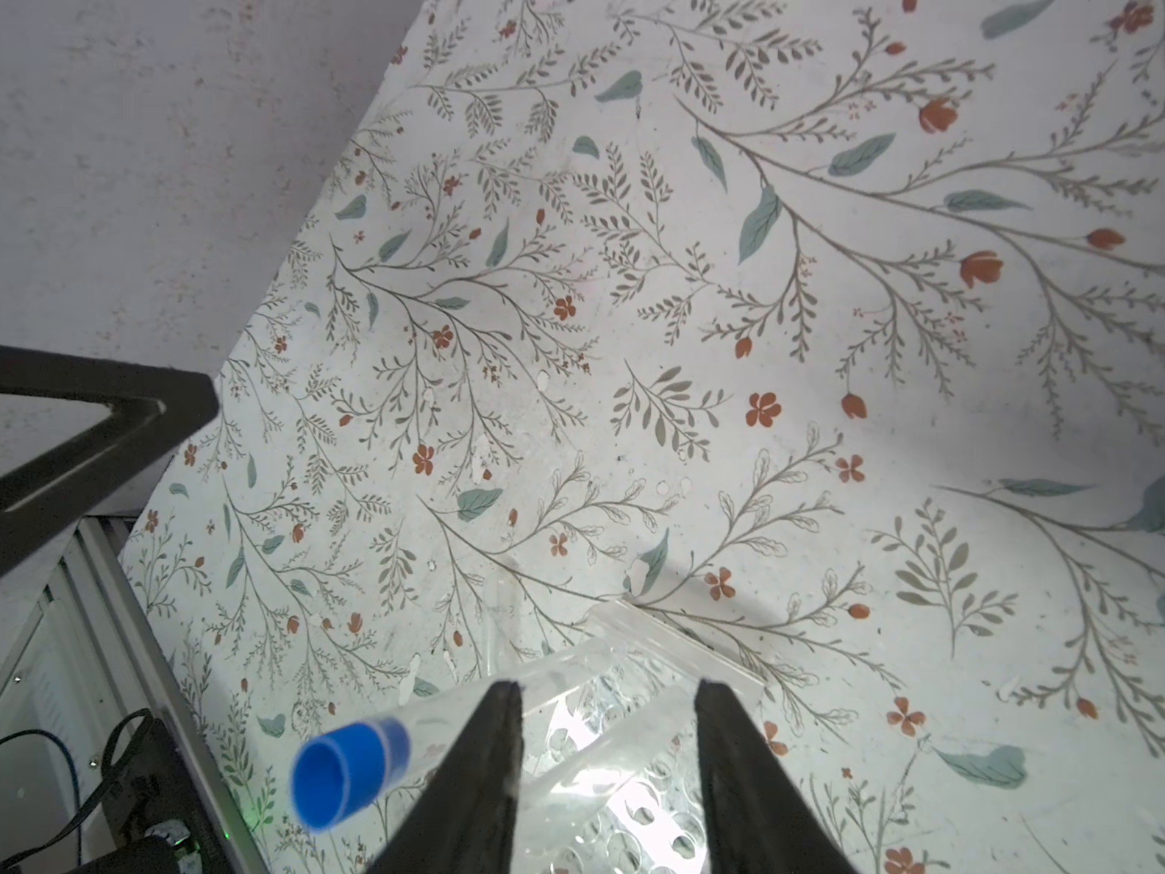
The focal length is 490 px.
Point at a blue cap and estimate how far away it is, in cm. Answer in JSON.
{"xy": [351, 761], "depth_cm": 9.7}
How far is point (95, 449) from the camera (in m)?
0.156
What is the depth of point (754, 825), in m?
0.062
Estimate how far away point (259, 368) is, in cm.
39.5
